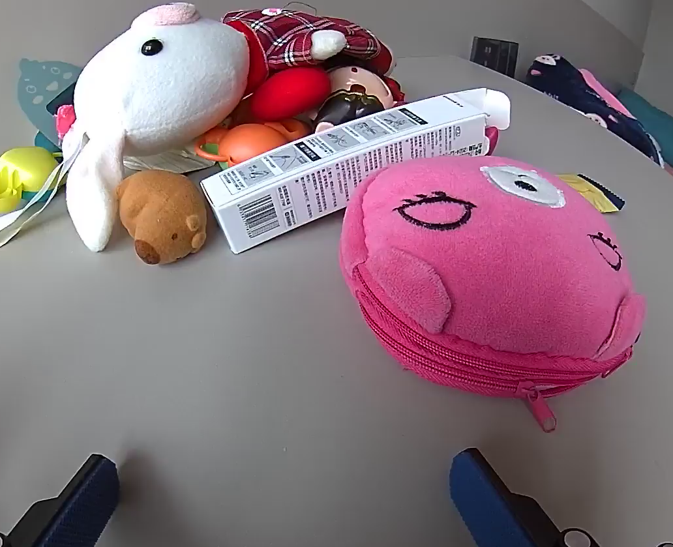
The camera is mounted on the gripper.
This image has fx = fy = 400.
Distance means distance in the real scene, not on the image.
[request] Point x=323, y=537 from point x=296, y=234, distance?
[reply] 12.4 cm
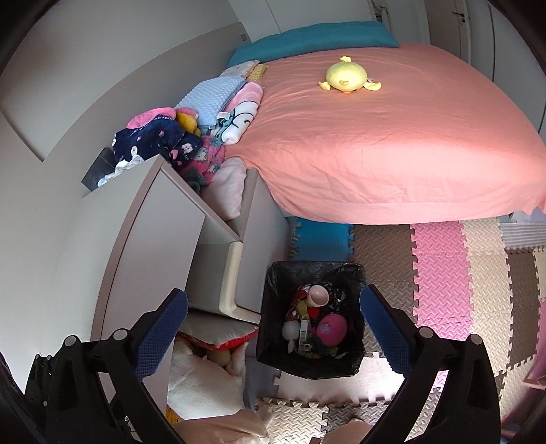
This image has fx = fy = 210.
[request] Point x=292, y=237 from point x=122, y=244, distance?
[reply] 82.8 cm
